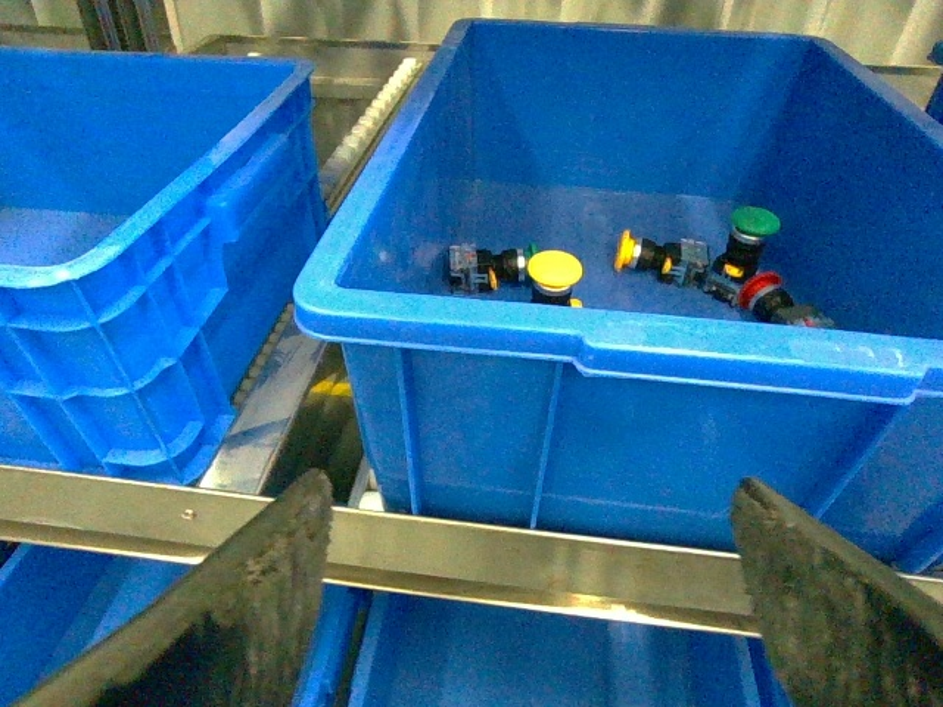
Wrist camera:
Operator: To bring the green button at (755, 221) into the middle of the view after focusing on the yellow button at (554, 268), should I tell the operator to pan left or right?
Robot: right
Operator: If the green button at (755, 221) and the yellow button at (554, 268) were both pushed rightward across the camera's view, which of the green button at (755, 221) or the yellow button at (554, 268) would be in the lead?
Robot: the green button
